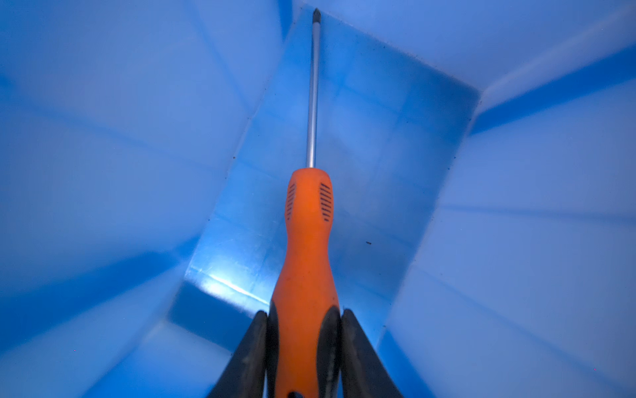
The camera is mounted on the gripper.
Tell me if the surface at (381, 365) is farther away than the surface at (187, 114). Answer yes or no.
No.
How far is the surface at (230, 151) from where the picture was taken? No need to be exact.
13 centimetres.
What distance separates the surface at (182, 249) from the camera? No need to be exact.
13 centimetres.
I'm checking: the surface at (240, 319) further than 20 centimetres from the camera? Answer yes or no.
No.
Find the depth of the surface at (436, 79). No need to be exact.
13 centimetres.
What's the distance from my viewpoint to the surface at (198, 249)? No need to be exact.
14 centimetres.
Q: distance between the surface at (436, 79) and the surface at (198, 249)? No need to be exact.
17 centimetres.
